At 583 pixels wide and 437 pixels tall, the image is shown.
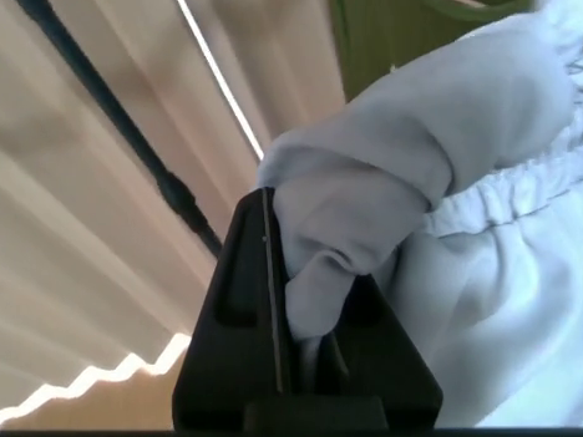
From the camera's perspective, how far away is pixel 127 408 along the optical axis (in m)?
1.201

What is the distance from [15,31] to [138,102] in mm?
189

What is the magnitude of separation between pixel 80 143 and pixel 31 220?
211 mm

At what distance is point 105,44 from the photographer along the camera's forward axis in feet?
1.848

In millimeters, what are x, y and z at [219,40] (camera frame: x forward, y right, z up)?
(603, -108, 269)

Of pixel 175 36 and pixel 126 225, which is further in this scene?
pixel 126 225

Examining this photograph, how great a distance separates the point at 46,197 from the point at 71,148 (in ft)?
0.404

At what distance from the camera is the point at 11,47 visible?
1.735ft

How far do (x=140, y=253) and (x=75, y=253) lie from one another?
5.36 inches

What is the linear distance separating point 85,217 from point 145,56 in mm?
355

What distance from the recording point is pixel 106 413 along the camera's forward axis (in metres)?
1.213

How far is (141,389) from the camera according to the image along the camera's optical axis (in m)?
1.226

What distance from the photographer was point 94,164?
69.5cm

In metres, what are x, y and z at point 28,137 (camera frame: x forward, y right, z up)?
(0.625, -0.433, 0.134)

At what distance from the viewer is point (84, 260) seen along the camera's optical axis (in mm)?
850

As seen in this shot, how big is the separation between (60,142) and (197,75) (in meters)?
0.260

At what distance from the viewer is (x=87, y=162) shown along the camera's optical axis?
688mm

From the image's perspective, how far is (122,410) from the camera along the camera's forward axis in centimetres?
120.5

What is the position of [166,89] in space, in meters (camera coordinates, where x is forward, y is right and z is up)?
(0.636, -0.201, 0.208)
